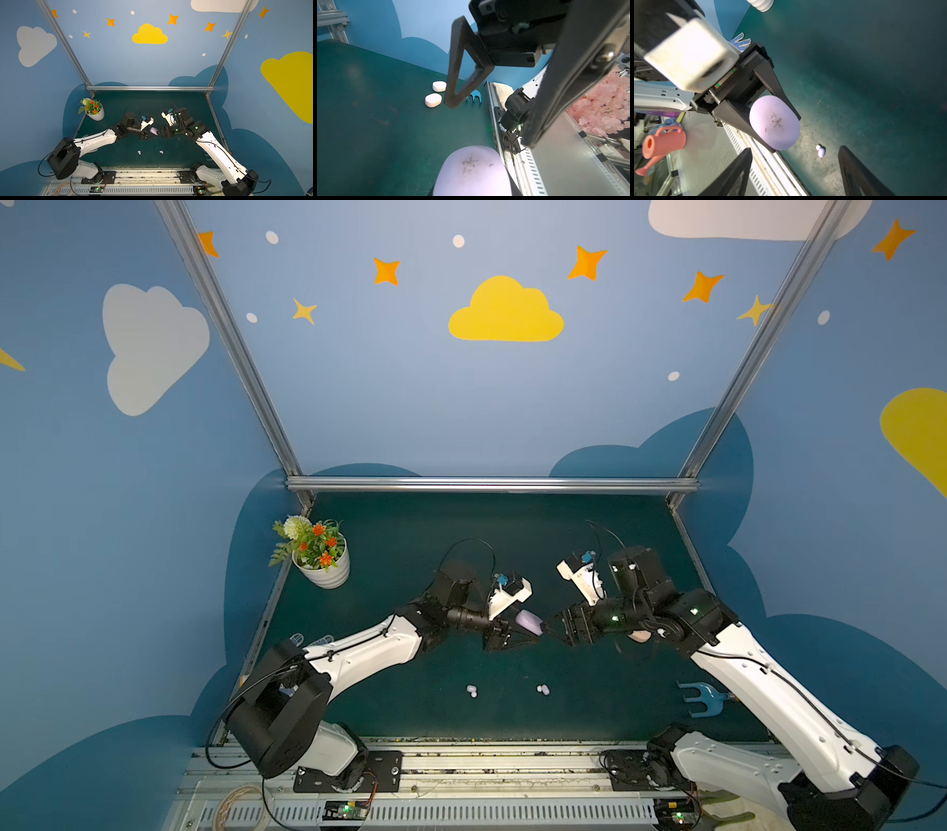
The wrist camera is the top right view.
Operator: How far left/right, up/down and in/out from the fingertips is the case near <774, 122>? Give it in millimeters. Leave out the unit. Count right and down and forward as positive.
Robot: [-15, -14, 19]
